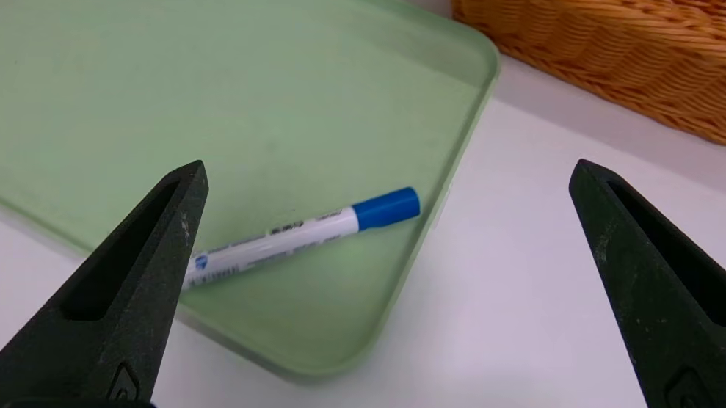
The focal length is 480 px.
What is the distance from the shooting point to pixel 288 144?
29.6cm

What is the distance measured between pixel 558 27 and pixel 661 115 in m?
0.10

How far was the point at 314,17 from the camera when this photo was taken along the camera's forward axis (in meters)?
0.35

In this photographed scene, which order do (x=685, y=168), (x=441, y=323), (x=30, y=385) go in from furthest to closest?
(x=685, y=168), (x=441, y=323), (x=30, y=385)

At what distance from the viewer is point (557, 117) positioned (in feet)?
1.09

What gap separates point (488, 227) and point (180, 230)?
217 mm

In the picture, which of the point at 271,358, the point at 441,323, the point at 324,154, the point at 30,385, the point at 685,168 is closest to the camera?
the point at 30,385

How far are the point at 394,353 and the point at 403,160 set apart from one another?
0.12 m

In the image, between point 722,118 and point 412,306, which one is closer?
point 412,306

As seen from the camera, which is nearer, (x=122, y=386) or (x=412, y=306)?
(x=122, y=386)

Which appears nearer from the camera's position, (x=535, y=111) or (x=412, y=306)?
(x=412, y=306)

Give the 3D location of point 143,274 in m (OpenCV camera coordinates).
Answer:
(-0.038, 0.012, 0.080)

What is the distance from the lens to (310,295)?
0.25 metres

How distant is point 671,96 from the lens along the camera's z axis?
0.31 metres

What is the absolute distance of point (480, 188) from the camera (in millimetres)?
298

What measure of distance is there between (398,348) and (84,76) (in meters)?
0.26

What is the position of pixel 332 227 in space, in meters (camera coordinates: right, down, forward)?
(-0.017, 0.013, 0.256)

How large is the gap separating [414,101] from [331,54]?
6.9 centimetres

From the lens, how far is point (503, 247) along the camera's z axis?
27.9 centimetres

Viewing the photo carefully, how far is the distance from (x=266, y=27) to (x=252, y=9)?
0.074 ft

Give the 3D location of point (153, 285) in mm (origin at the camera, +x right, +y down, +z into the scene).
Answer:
(-38, 15, 85)

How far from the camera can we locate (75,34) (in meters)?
0.32

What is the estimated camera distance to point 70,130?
0.936ft
